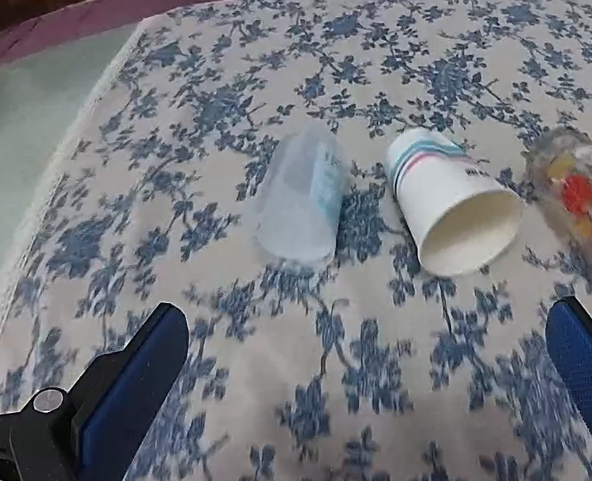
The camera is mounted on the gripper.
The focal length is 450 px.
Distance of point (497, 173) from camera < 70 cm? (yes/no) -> Yes.
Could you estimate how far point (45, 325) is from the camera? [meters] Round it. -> About 0.31 m.
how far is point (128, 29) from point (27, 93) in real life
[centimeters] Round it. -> About 20 cm.
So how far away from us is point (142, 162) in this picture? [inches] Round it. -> About 16 in.
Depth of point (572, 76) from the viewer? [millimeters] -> About 373 mm.
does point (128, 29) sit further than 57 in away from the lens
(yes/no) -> No.
